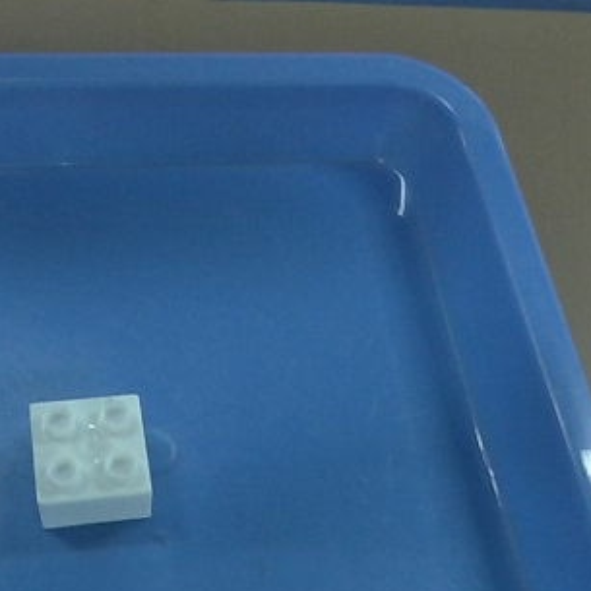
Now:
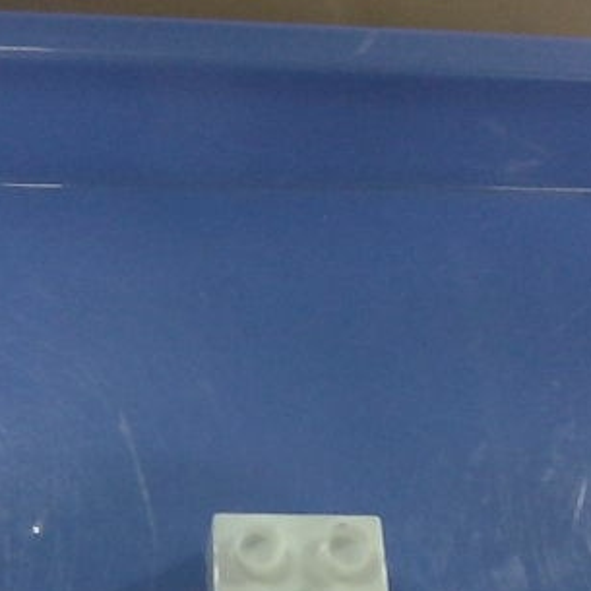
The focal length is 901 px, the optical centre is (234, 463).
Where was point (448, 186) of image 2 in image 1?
[219, 162]
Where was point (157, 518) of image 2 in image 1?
[6, 395]
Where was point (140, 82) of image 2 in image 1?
out of view
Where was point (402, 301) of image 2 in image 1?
[180, 245]
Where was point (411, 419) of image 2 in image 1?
[183, 324]
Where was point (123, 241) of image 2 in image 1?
out of view
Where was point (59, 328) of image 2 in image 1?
out of view
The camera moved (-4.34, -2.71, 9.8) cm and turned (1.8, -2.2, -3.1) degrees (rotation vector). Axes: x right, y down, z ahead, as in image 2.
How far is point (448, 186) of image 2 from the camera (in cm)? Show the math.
Match in image 1: (219, 162)
Lens distortion: small
Corrected for the turn = (219, 162) rotated by (-1.8, 2.2, 3.1) degrees = (269, 194)
Parallax in x = 269 - 448 = -179 px
Pixels from centre = 269 - 234 = 35 px
Depth = (focal length · move right - pixels from centre · move ahead) / parallax = (901 · (-4.34) - 35 · 9.8) / (-179) = (-3910.34 - 343) / (-179) = -4253.34 / (-179) = 23.8 cm
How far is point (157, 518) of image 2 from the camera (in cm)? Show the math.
Match in image 1: (6, 395)
Lens distortion: small
Corrected for the turn = (6, 395) rotated by (-1.8, 2.2, 3.1) degrees = (46, 413)
Parallax in x = 46 - 157 = -111 px
Pixels from centre = 46 - 234 = -188 px
Depth = (focal length · move right - pixels from centre · move ahead) / parallax = (901 · (-4.34) - (-188) · 9.8) / (-111) = (-3910.34 - (-1842.4)) / (-111) = -2067.94 / (-111) = 18.6 cm
